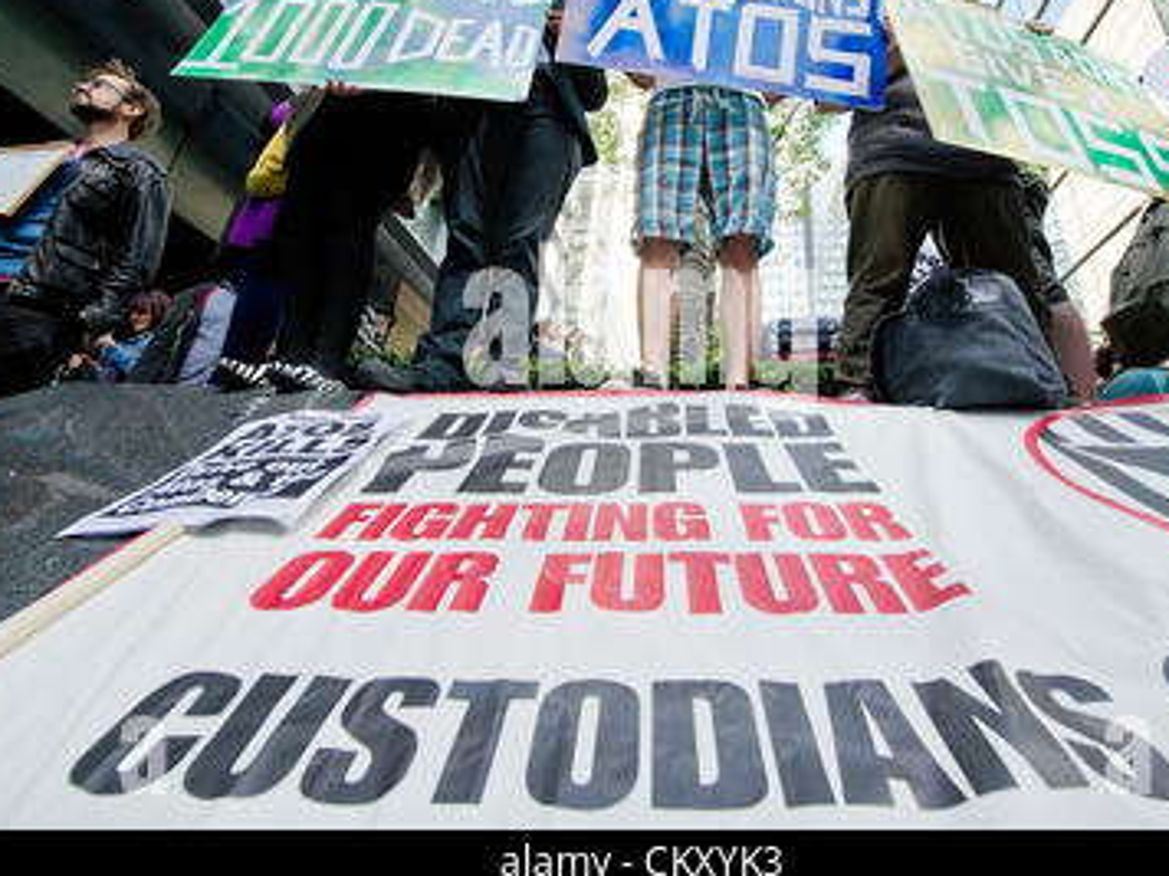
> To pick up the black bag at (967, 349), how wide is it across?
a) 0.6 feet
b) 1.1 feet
b) 1.1 feet
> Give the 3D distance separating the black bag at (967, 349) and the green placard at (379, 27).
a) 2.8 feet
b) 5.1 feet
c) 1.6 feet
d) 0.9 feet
b) 5.1 feet
